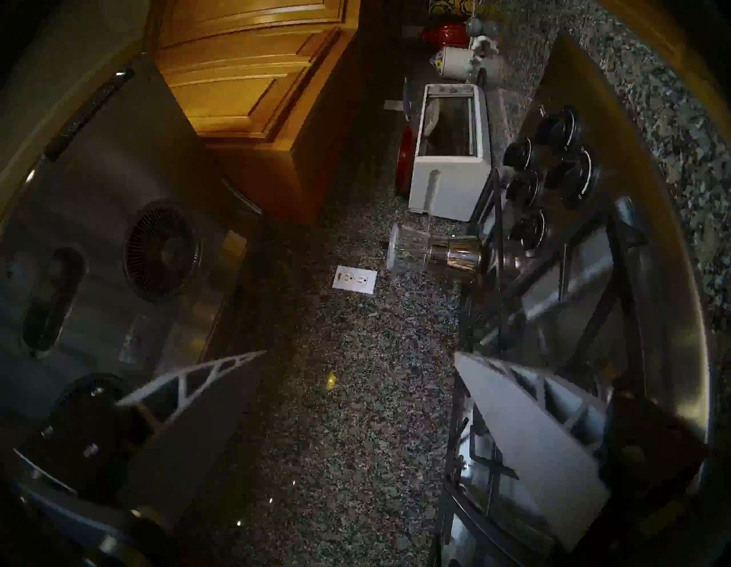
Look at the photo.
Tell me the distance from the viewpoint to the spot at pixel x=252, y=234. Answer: 78.9 centimetres
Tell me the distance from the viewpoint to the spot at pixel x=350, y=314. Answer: 71.4 centimetres
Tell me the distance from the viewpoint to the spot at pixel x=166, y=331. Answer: 57.9 centimetres
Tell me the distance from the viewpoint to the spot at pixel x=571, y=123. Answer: 26.0 centimetres
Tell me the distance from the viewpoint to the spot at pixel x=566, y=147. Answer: 27.1 centimetres
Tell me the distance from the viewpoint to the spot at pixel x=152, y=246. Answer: 51.9 centimetres
